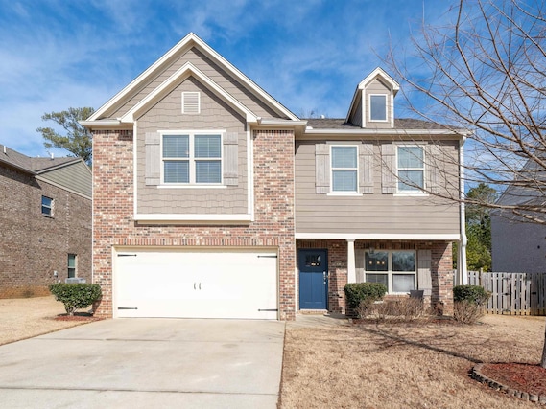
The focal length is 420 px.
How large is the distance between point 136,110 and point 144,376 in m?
7.50

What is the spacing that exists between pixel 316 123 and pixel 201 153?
475 cm

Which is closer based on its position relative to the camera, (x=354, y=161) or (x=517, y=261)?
(x=354, y=161)

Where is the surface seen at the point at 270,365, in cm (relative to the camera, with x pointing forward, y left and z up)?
(674, 4, -256)

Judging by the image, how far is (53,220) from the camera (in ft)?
70.6

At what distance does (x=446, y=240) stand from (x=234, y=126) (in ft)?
23.2

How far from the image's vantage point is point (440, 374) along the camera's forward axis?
6.27 meters

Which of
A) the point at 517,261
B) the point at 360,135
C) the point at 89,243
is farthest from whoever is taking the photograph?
the point at 89,243

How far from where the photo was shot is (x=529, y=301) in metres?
13.5

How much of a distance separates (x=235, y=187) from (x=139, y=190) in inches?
103

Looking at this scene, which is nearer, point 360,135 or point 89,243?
point 360,135

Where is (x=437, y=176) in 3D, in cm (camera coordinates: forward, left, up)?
(1237, -484, 82)

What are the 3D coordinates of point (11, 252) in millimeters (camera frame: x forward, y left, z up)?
(18425, 11145, -2049)

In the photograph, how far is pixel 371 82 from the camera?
1305cm

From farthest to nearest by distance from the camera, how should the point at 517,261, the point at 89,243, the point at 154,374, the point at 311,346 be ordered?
the point at 89,243 → the point at 517,261 → the point at 311,346 → the point at 154,374

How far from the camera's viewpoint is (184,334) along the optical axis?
9.31 metres

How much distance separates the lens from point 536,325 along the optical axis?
11.1m

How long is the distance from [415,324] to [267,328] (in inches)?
149

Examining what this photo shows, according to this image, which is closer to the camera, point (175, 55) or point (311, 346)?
point (311, 346)

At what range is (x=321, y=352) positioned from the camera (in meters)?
7.65

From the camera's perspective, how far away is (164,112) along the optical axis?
11699 mm

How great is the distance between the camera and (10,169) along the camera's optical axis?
18.7 meters

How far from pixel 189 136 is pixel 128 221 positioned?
9.41ft
